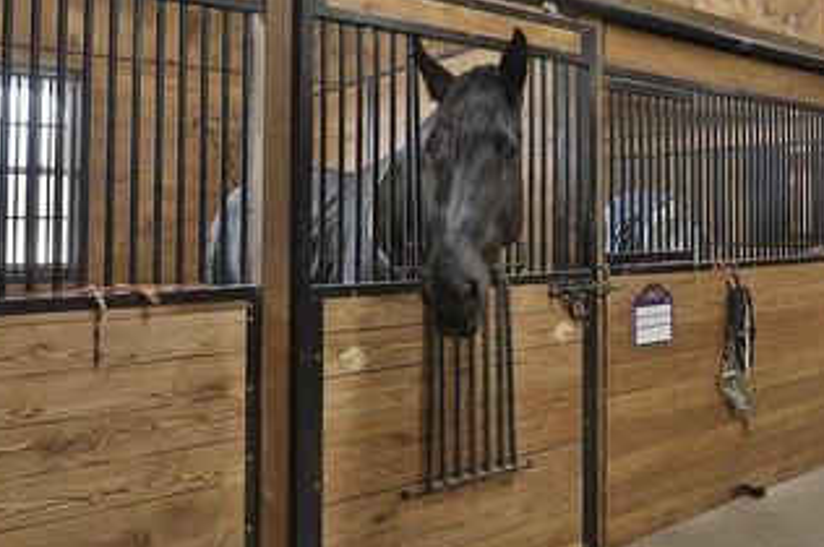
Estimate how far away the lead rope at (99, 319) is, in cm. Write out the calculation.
Edges: (66, 294), (161, 294)
Physical span ≈ 20.3 cm
Span in pixels = 161 - 66 = 95 px
Focal length ≈ 730 px
Depth = focal length * physical span / span in pixels = 730 * 20.3 / 95 = 156.0 cm
